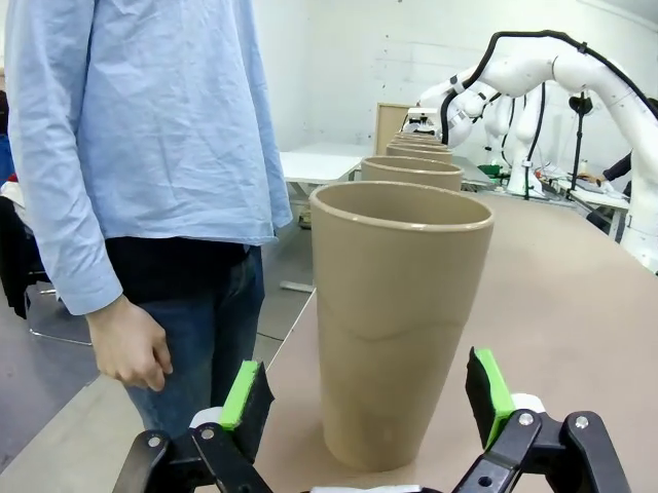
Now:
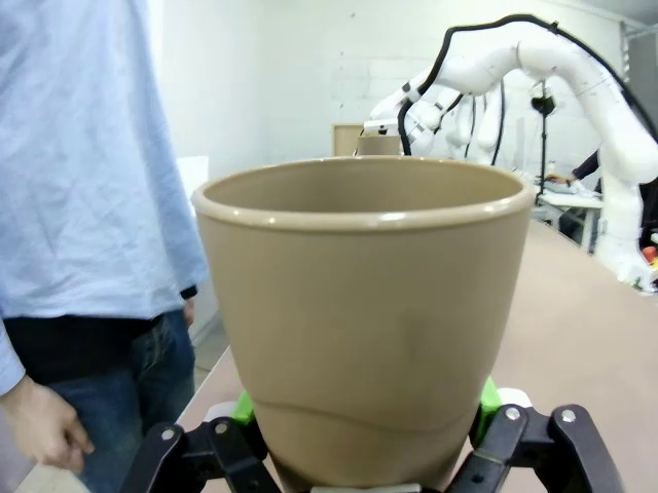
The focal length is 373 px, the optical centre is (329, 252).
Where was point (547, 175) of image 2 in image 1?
[579, 173]
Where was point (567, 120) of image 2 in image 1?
[602, 122]
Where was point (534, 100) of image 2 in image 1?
[572, 99]
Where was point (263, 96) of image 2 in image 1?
[308, 71]
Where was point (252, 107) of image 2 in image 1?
[296, 81]
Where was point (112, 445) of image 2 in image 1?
[186, 369]
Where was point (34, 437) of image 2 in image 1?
[122, 353]
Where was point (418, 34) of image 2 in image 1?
[464, 23]
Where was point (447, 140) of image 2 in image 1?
[486, 129]
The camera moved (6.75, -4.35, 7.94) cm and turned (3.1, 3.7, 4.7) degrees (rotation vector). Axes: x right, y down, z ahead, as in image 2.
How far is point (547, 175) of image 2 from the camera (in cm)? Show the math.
Same point in image 1: (579, 173)
Lens distortion: too large to triangulate
Depth by eye ≈ 256.1 cm
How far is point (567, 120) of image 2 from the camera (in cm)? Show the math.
Same point in image 1: (602, 122)
Lens distortion: too large to triangulate
Depth by eye ≈ 298.1 cm
